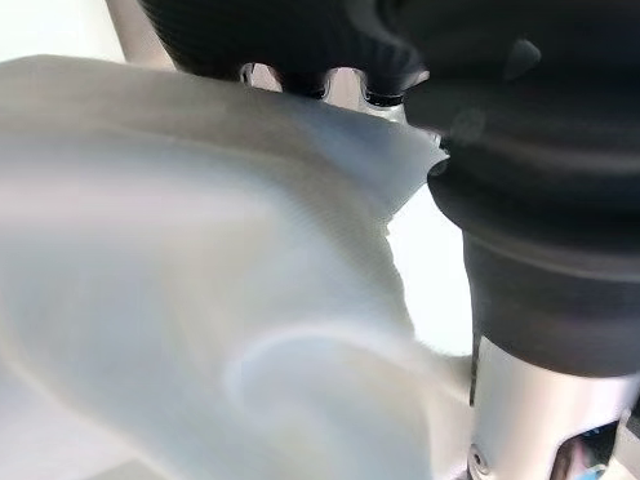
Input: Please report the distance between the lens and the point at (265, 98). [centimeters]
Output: 11 cm
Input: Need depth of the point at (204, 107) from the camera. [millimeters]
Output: 109 mm
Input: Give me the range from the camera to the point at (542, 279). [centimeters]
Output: 7 cm
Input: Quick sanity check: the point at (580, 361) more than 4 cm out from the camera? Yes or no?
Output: yes
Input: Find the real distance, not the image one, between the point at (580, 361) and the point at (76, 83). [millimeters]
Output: 143 mm
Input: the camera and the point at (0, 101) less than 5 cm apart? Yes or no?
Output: no
